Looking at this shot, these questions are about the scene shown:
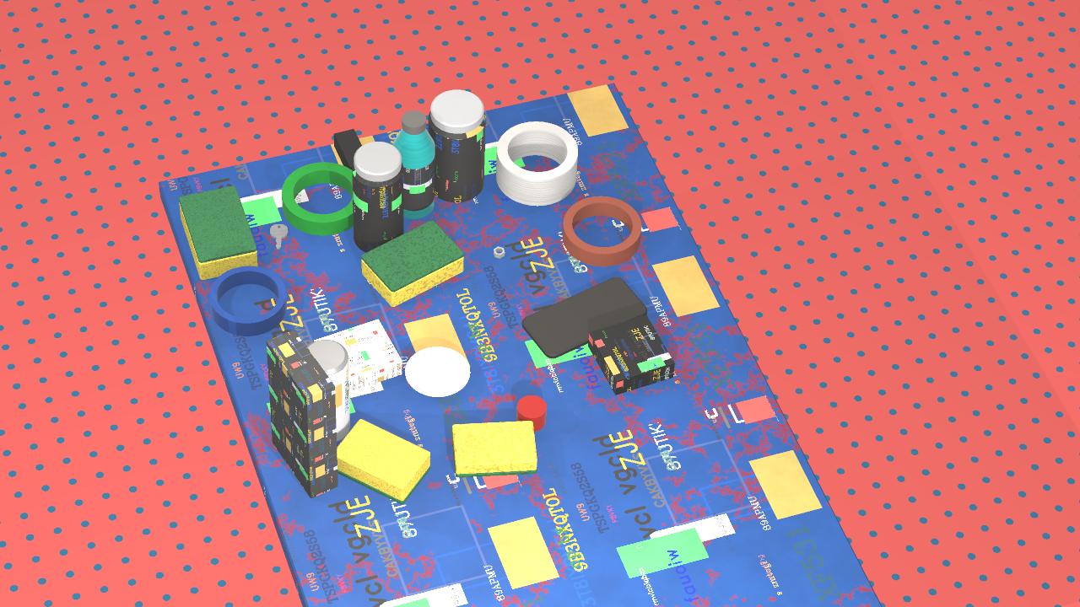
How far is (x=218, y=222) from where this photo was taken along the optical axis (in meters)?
3.375

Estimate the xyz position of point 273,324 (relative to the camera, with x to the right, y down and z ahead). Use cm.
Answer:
(-32.3, 2.6, 331.2)

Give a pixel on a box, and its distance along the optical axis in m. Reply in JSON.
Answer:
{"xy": [631, 355], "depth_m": 3.273}

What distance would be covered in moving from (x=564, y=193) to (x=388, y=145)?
267 mm

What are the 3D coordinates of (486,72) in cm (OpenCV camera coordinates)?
(-8.8, -37.9, 448.3)

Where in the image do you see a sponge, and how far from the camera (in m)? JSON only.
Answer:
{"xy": [413, 263], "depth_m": 3.348}

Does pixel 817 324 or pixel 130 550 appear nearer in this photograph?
pixel 130 550

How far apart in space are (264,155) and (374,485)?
1.295 metres

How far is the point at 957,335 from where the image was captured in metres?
4.147

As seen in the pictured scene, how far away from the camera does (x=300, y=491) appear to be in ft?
10.356

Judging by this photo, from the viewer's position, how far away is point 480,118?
337.1 cm

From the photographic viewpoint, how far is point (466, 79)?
14.667 feet

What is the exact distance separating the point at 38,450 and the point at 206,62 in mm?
829

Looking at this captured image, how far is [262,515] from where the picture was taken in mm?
3876

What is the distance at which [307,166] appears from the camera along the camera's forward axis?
346.4cm

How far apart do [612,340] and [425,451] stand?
0.284m

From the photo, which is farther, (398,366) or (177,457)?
(177,457)

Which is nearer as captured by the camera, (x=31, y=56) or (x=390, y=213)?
(x=390, y=213)

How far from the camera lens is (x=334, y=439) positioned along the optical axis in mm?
3093
